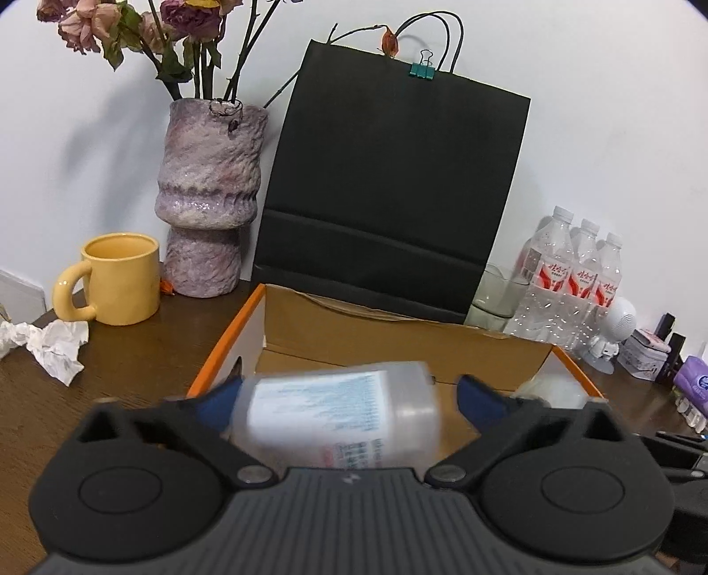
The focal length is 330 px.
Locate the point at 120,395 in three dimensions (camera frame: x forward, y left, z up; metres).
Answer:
(0.214, 0.190, -0.081)

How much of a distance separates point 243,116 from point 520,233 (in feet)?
1.364

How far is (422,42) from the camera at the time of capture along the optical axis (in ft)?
1.148

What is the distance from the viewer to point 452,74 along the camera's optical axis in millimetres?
287

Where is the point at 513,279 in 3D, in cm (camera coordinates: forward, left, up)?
(46.8, -24.9, 2.6)

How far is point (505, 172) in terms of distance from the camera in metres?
0.307

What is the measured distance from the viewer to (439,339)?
320 millimetres

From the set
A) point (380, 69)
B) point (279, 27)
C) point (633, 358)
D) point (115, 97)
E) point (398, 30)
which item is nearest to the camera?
point (380, 69)

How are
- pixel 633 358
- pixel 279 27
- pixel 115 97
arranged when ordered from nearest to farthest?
pixel 279 27 → pixel 115 97 → pixel 633 358

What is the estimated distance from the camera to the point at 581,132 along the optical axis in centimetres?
37.8

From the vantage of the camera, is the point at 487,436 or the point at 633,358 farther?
the point at 633,358

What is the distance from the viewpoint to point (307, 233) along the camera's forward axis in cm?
35.1

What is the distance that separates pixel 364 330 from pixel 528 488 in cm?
26.9

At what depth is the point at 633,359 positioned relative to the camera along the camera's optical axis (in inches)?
18.48

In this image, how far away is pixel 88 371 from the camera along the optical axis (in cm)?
22.1

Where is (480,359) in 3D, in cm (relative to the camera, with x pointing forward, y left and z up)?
(33.0, -13.7, -6.8)

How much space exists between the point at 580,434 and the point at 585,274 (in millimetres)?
461

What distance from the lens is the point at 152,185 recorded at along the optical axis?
17.27 inches

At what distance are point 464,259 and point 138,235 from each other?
382 mm

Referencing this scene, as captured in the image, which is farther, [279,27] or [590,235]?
[590,235]

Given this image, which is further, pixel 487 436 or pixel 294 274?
pixel 294 274

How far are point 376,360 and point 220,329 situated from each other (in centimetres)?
17.3

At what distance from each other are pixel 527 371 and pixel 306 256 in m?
0.286
